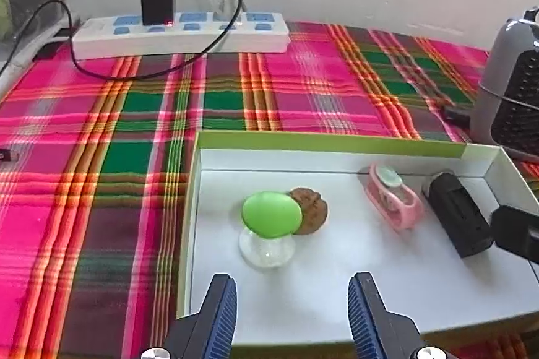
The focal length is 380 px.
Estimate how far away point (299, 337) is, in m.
0.187
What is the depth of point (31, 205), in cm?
22.1
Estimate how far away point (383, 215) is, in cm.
25.4
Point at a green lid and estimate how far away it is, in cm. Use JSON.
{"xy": [268, 214], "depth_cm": 20.3}
